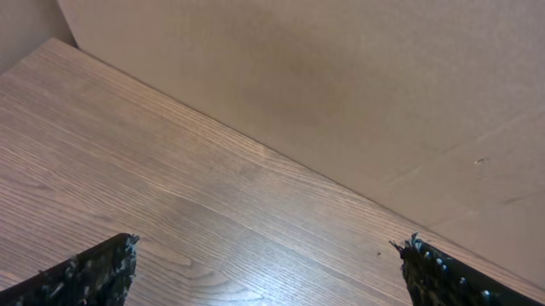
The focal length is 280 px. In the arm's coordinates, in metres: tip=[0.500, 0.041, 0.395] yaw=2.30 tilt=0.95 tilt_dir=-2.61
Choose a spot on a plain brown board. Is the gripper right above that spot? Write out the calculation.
Plain brown board: at (387, 89)
Spot straight below the gripper: (204, 282)
Error right in the image: about 0.189 m
Error up in the image: about 0.222 m
Image right, in the arm's axes = (cos(yaw), sin(yaw)) = (cos(2.30), sin(2.30)) = (-0.666, 0.746)
Image up, in the arm's axes = (-sin(yaw), cos(yaw)) = (-0.746, -0.666)
Move = error right * image right + error up * image up = 0.189 * (-0.666, 0.746) + 0.222 * (-0.746, -0.666) = (-0.291, -0.007) m
Goal = tip + move = (0.500, 0.041) + (-0.291, -0.007) = (0.209, 0.034) m
Length of the move = sqrt((-0.291)^2 + (-0.007)^2) = 0.291 m
Lined up (within 0.02 m)? 0.291 >= 0.02, so no
